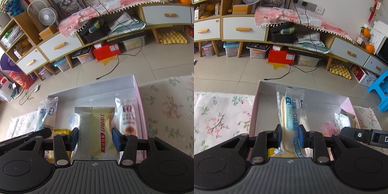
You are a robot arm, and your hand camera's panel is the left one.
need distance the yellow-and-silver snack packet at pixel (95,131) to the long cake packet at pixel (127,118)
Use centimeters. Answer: 9.5 centimeters.
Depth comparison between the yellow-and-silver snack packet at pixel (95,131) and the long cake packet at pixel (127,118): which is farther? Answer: The long cake packet.
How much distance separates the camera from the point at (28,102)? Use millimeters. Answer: 1108 millimeters.
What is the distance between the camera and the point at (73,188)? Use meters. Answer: 0.036 meters.
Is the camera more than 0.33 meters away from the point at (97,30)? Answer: Yes.
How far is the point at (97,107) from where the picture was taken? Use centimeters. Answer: 14.3 centimeters.
